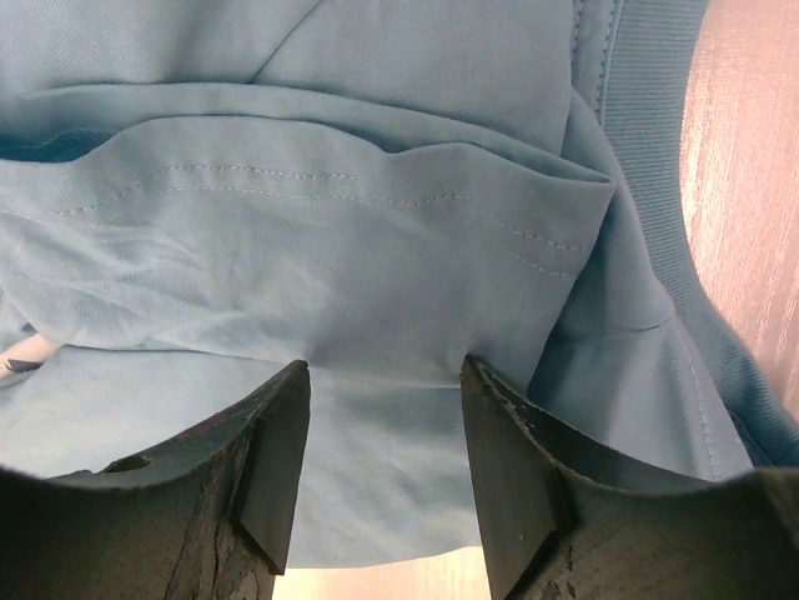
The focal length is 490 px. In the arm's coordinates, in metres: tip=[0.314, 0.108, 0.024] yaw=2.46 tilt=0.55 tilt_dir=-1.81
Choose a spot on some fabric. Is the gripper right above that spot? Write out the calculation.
Fabric: at (376, 190)
Spot straight below the gripper: (387, 370)
Offset right in the picture ~ -0.001 m
Offset up in the picture ~ 0.054 m
Picture right, in the arm's axes = (cos(yaw), sin(yaw)) = (cos(2.46), sin(2.46)) = (-0.777, 0.630)
Picture up, in the arm's axes = (-sin(yaw), cos(yaw)) = (-0.630, -0.777)
Move = offset right * picture right + offset up * picture up = -0.001 * (-0.777, 0.630) + 0.054 * (-0.630, -0.777) = (-0.033, -0.043) m
New position = tip + move = (0.314, 0.108) + (-0.033, -0.043) = (0.281, 0.065) m
Length of the move = sqrt((-0.033)**2 + (-0.043)**2) = 0.054 m
Lined up (within 0.02 m)? 0.054 >= 0.02, so no
